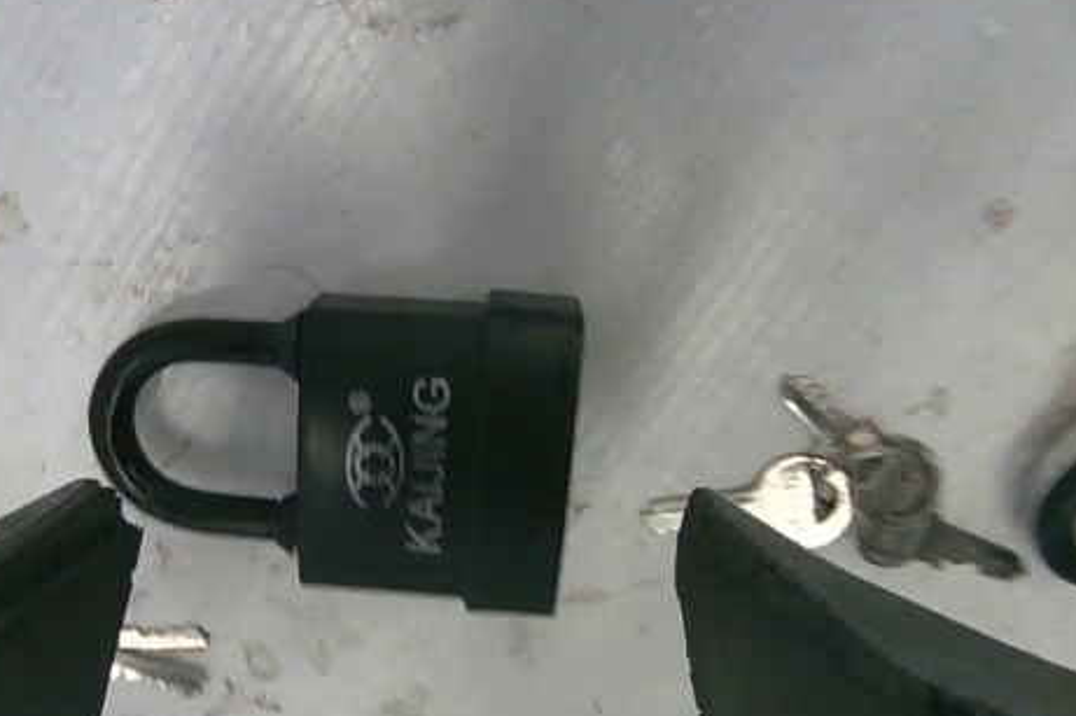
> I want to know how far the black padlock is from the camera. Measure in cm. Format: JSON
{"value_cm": 16.9}
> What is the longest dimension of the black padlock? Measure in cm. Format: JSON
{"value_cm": 8.9}
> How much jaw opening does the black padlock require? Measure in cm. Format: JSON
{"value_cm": 5.1}
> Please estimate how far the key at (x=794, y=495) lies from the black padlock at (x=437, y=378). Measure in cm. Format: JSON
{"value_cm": 8.1}
